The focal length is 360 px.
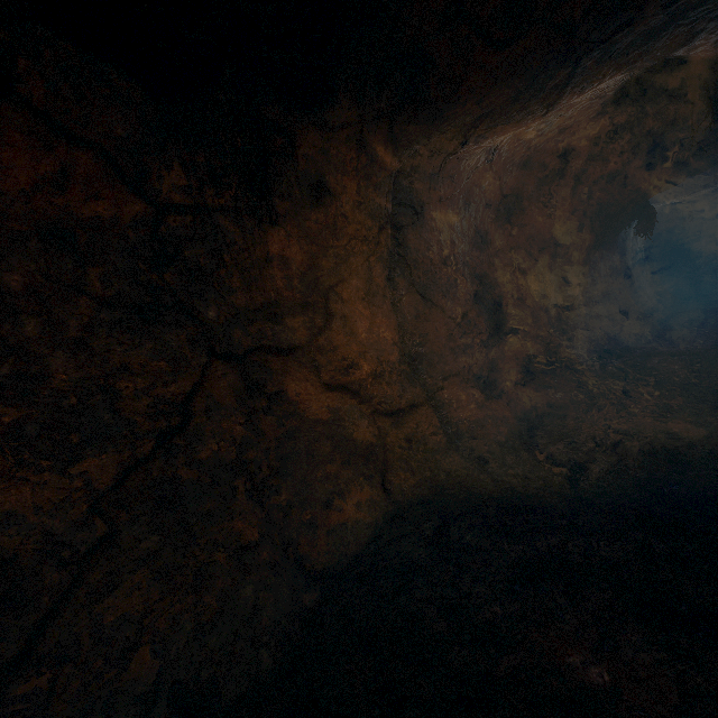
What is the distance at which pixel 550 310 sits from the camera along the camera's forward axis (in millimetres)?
9203

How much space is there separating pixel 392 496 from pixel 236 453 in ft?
6.63

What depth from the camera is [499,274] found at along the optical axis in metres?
7.54

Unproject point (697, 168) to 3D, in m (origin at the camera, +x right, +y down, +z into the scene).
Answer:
(9.36, -5.26, 9.94)

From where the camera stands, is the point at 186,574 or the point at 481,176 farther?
the point at 481,176

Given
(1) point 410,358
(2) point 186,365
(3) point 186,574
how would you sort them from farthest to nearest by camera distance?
(1) point 410,358
(2) point 186,365
(3) point 186,574

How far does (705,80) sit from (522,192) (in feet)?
9.04

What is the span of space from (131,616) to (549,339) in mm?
8065

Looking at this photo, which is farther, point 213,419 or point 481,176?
point 481,176

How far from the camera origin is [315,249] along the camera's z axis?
4441mm

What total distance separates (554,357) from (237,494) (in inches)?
270

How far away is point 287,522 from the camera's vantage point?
3.79 meters

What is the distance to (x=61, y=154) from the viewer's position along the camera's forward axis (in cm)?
240

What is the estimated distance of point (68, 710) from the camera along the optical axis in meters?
2.52

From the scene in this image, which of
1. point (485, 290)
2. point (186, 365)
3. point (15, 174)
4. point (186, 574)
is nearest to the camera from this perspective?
point (15, 174)

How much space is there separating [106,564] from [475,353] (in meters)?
5.88

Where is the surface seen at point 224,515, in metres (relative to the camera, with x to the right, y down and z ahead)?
(-1.21, 1.41, 3.24)

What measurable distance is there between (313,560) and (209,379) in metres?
2.16

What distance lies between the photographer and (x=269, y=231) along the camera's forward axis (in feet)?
13.4

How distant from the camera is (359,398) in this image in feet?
15.5

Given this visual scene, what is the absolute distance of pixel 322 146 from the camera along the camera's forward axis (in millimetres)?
4004

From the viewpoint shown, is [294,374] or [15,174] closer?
[15,174]

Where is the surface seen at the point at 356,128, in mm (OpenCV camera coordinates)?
(-32, -2599, 4047)
